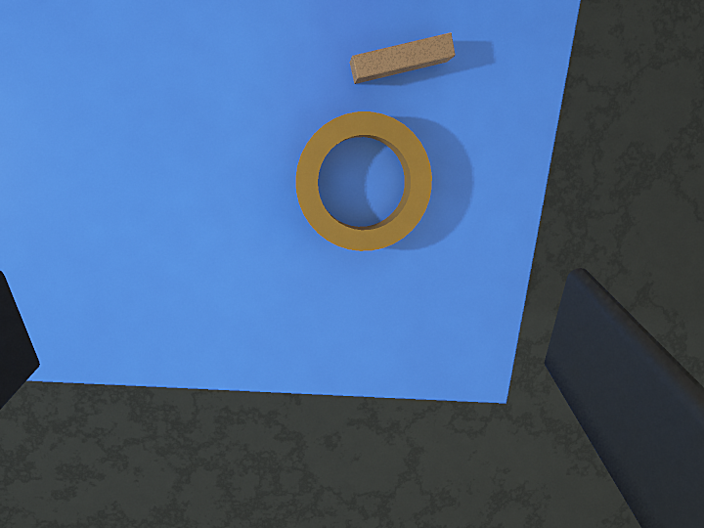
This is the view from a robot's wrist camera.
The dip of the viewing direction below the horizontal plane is 77°.
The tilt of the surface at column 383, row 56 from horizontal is 0°.
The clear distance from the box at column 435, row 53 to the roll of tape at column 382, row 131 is 24 mm.
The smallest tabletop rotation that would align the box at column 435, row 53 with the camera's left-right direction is 14°.
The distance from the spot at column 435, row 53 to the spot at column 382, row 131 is 72 mm.
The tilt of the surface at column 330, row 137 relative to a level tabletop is 0°.
